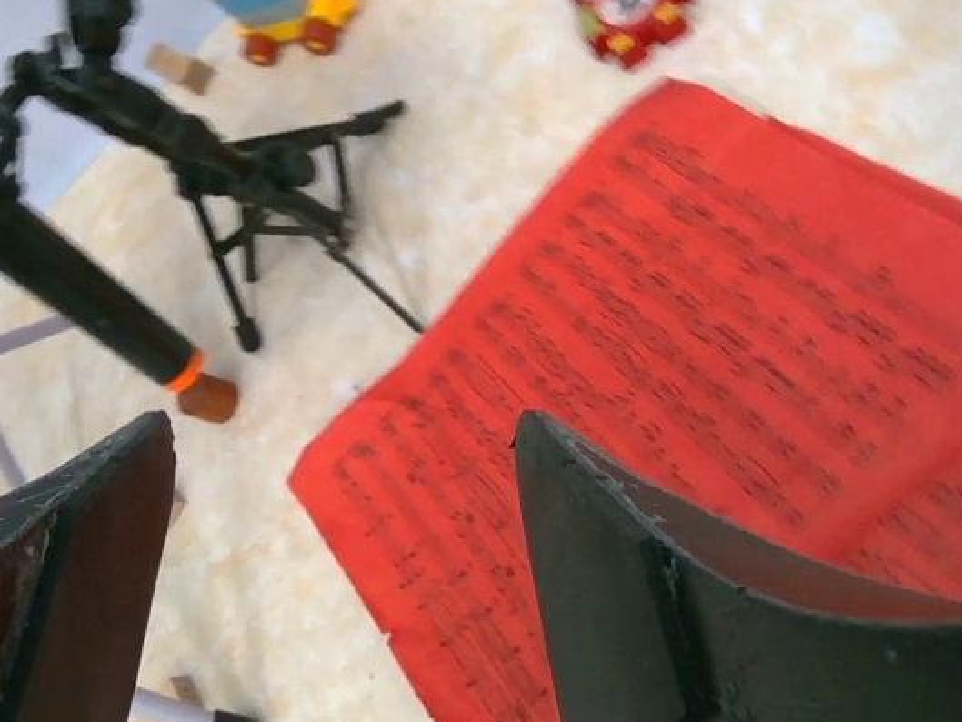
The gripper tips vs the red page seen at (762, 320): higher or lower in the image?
Lower
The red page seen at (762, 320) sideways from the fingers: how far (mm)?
Right: 171 mm
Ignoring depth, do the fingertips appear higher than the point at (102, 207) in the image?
No
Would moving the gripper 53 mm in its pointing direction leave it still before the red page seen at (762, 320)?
Yes
